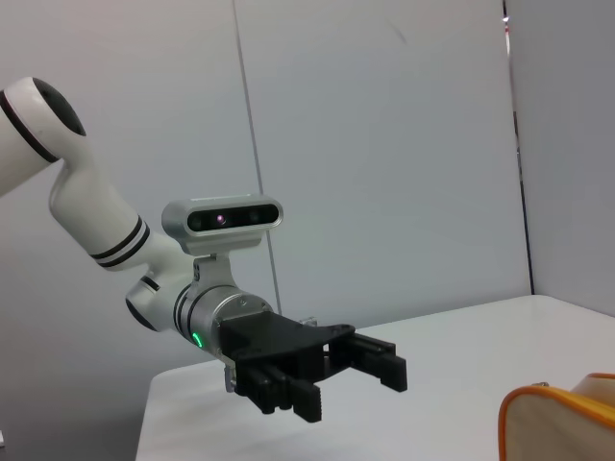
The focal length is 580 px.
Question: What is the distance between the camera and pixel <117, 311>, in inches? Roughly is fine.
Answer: 33 inches

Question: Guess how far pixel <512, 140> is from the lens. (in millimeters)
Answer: 908 millimeters

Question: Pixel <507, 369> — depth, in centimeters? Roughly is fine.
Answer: 68 centimeters

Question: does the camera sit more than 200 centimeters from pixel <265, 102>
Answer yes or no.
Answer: No

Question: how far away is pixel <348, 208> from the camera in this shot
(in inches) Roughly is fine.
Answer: 35 inches

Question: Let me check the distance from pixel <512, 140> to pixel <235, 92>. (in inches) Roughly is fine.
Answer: 17 inches

